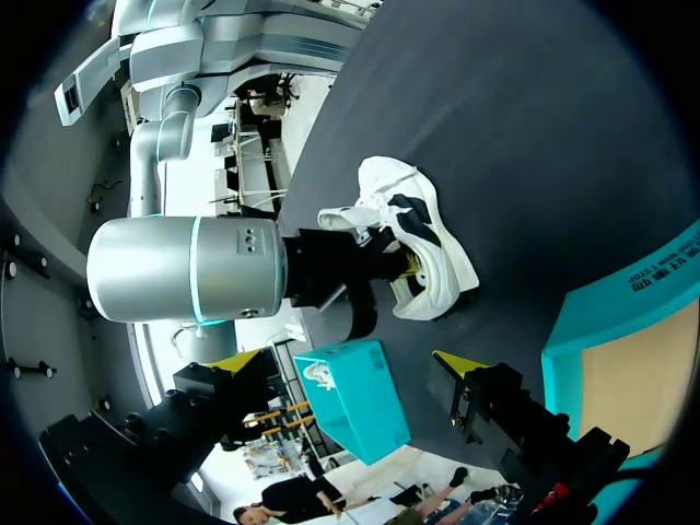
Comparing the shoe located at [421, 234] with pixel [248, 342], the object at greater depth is pixel [248, 342].
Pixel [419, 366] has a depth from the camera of 41.8 centimetres.
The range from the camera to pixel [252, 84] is 228.6 centimetres.
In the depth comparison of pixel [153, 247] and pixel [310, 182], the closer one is pixel [153, 247].
